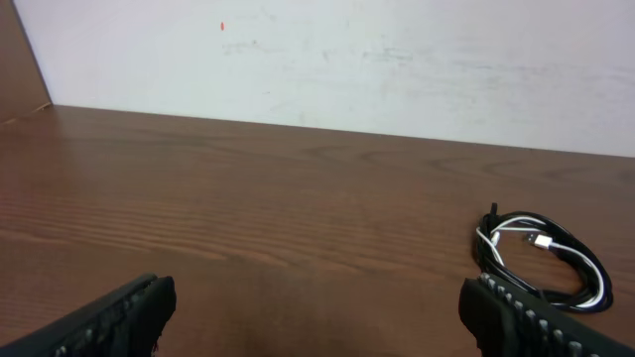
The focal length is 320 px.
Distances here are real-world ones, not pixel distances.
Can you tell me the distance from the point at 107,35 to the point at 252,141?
30.6cm

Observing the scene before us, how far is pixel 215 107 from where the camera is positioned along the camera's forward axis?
1.972 feet

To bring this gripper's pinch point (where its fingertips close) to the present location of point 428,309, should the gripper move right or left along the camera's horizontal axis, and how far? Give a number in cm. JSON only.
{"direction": "right", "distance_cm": 9.8}

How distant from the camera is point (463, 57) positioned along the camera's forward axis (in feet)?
1.755

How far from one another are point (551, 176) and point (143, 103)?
73.2cm

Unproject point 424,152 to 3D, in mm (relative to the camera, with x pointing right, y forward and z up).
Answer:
(183, 565, 47)

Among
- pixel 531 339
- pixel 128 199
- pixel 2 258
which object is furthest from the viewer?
pixel 128 199

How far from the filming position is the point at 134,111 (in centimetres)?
61.3

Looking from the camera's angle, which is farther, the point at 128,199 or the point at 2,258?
the point at 128,199

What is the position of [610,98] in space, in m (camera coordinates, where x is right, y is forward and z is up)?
(0.511, 0.560, 0.141)

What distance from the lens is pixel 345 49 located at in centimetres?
53.6

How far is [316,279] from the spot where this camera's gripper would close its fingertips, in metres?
0.222

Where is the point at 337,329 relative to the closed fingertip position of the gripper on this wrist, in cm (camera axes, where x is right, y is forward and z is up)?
(1.6, 17.0, -9.1)

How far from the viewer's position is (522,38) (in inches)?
20.32

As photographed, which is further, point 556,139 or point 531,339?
point 556,139

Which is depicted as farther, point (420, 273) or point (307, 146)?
point (307, 146)

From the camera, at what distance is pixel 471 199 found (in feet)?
1.463

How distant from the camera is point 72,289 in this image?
278mm

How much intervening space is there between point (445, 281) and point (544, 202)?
0.248m

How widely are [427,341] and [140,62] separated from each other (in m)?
0.608

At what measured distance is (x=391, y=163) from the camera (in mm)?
519

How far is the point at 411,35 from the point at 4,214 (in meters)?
0.589

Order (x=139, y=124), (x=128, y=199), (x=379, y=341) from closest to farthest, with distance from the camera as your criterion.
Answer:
(x=379, y=341) → (x=128, y=199) → (x=139, y=124)

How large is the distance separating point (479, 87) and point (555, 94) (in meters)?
0.134

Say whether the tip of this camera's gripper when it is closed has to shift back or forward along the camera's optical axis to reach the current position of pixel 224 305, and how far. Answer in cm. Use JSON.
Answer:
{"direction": "forward", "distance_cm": 18.1}

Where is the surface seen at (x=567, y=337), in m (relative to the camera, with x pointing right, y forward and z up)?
(0.047, 0.060, -0.030)

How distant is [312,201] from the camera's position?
16.32 inches
